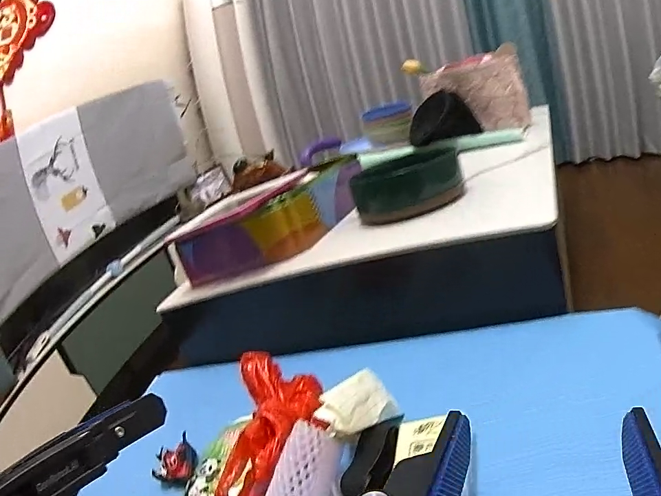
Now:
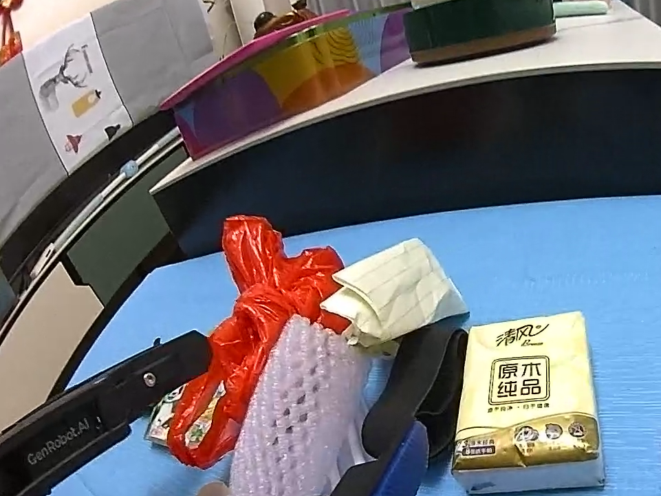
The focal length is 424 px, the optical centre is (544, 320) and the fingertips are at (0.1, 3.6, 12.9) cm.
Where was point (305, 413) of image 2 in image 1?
[307, 475]
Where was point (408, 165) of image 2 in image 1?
[360, 308]
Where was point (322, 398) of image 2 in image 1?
[316, 466]
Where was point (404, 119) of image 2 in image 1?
[354, 273]
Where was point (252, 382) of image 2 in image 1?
[273, 460]
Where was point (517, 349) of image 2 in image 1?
[424, 435]
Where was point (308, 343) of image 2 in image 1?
[308, 435]
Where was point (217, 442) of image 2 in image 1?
out of view
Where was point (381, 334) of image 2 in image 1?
[348, 430]
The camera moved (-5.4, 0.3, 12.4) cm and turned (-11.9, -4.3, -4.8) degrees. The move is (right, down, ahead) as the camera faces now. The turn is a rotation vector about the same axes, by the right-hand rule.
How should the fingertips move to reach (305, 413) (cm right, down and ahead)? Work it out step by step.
Match in image 1: (307, 475)
Lens distortion: too large to triangulate
Depth by eye ≈ 13.6 cm
Right of the camera ≈ -8.8 cm
Down from the camera ≈ 3.4 cm
From the fingertips = (right, down, depth) - fingertips = (-8.8, 3.4, 13.6) - (0.1, 3.6, 12.9) = (-8.9, -0.2, 0.7) cm
If I closed now, would that point be between the fingertips? no
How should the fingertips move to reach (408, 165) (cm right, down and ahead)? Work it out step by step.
Match in image 1: (360, 308)
Lens distortion: too large to triangulate
Depth by eye ≈ 29.4 cm
Right of the camera ≈ -10.3 cm
Down from the camera ≈ -11.7 cm
From the fingertips = (right, down, depth) - fingertips = (-10.3, -11.7, 29.4) - (0.1, 3.6, 12.9) = (-10.4, -15.3, 16.5) cm
If I closed now, would that point be between the fingertips? no
